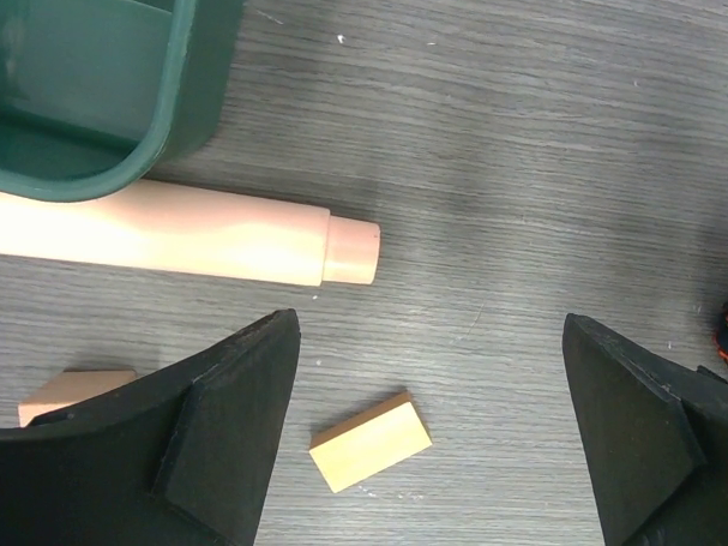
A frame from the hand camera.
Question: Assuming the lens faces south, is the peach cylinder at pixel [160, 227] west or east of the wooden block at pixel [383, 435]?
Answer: East.

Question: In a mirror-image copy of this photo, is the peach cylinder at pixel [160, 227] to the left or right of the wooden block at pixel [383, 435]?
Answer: Right.

